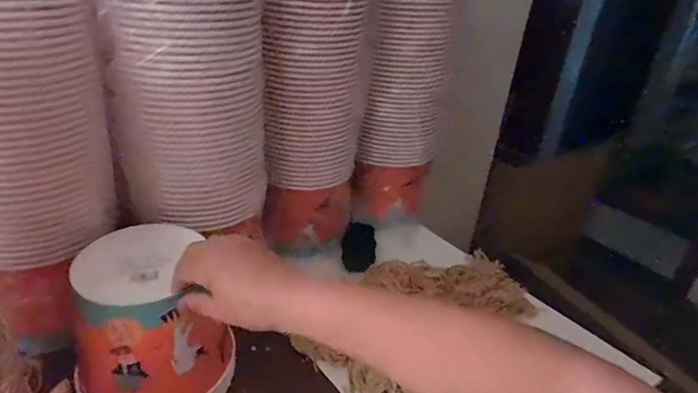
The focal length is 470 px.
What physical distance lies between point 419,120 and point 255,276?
44.4cm

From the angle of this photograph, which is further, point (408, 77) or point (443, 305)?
point (408, 77)

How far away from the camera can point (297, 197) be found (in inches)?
27.30

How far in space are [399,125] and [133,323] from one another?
48.2 cm

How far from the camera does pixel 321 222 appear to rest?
715 mm

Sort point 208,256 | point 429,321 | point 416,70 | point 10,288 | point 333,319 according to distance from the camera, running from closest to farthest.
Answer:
point 429,321 → point 333,319 → point 208,256 → point 10,288 → point 416,70

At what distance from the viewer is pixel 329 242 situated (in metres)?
0.725

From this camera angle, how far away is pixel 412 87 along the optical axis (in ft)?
2.331

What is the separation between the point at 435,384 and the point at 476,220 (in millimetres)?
576

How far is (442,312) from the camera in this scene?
13.01 inches

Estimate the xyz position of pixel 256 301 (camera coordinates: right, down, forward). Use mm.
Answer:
(-76, 85, 380)

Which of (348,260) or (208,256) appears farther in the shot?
(348,260)

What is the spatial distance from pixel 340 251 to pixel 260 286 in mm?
355

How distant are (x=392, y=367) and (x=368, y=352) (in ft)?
0.068

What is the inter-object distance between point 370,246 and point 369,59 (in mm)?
291

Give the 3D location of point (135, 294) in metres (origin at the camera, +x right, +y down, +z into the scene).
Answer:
(-0.198, 0.090, 0.424)

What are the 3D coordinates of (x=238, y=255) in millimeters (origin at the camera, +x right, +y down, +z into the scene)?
(-95, 50, 397)

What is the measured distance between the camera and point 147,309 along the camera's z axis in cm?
41.2

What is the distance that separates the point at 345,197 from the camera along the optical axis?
72.6cm

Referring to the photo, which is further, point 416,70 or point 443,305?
point 416,70

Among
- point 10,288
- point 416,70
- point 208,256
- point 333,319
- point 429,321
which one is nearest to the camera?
point 429,321

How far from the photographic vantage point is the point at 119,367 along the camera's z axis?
0.426m

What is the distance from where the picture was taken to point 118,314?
407 mm
